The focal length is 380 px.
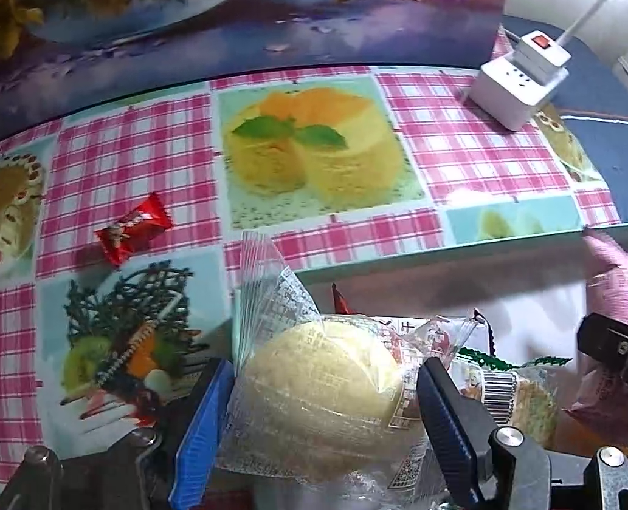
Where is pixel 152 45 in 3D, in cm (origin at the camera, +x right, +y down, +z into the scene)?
(-11.6, -15.1, 22.0)

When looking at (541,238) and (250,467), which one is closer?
(250,467)

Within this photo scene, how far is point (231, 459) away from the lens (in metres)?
0.112

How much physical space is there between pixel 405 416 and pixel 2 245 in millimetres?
265

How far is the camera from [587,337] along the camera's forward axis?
0.425 ft

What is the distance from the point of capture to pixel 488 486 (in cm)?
6.3

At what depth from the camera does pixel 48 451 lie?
61 millimetres

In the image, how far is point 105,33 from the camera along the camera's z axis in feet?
0.655

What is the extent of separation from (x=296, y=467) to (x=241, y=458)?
19 millimetres

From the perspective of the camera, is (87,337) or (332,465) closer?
(332,465)

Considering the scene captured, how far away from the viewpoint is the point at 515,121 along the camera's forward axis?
0.796ft

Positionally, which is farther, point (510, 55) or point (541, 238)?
point (510, 55)

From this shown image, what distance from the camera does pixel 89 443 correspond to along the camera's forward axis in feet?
0.496

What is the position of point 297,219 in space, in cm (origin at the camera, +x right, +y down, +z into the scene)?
(-0.9, -2.0, 20.8)

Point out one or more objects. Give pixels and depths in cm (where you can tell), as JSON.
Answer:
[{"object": "red candy", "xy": [135, 229], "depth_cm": 18.3}, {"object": "white snack box", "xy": [445, 266], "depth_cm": 18.3}, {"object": "clear wrapper", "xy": [317, 399]}]

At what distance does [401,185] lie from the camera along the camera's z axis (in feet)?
0.722

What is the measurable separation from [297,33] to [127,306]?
216 millimetres

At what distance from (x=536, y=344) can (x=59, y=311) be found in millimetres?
276
